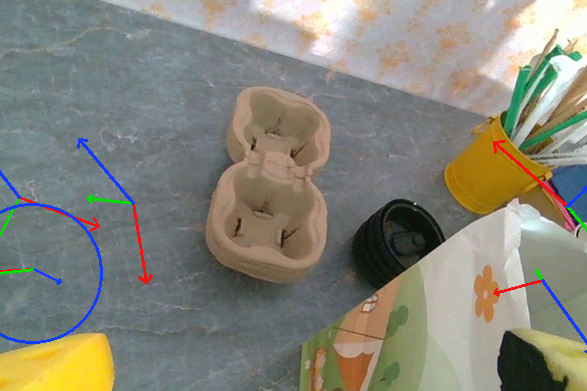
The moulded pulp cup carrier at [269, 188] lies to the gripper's left.
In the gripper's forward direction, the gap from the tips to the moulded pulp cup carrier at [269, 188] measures 30.5cm.
